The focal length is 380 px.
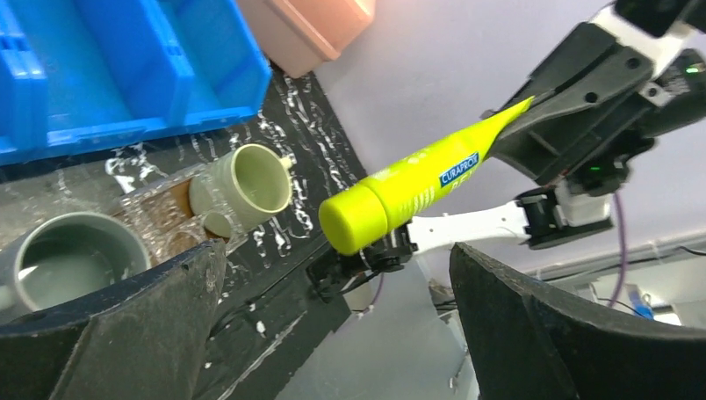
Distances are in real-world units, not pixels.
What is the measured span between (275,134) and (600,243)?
2.204 ft

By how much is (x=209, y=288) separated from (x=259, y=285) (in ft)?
1.41

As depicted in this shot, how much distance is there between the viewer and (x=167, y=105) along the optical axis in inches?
17.06

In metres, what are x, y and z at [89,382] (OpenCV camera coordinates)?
(-0.049, 0.034, 0.068)

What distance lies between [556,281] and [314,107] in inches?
24.57

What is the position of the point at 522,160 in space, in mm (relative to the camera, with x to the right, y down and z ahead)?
(119, -28, 270)

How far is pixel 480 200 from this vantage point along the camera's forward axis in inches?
33.67

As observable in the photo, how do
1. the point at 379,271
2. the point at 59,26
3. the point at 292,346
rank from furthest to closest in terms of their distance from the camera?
1. the point at 379,271
2. the point at 292,346
3. the point at 59,26

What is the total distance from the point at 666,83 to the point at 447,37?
0.53 meters

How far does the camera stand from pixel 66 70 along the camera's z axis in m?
0.42

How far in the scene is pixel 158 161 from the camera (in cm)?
48.2

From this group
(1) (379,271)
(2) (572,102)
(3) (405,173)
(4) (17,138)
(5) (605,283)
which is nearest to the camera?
(3) (405,173)

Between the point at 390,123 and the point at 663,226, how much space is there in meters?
0.56

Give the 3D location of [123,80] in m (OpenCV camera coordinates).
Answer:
(-0.283, -0.147, 0.456)

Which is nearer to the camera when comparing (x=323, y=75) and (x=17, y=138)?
(x=17, y=138)

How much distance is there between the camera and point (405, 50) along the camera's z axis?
80.7 centimetres

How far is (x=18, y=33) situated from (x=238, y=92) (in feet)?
0.95

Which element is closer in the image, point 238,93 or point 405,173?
point 405,173

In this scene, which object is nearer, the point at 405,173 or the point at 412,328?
the point at 405,173

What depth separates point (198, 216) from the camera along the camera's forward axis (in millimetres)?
376

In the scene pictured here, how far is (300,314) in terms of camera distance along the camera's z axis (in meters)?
0.58

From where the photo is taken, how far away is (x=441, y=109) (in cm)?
81.7

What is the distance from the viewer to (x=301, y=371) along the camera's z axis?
54.3cm
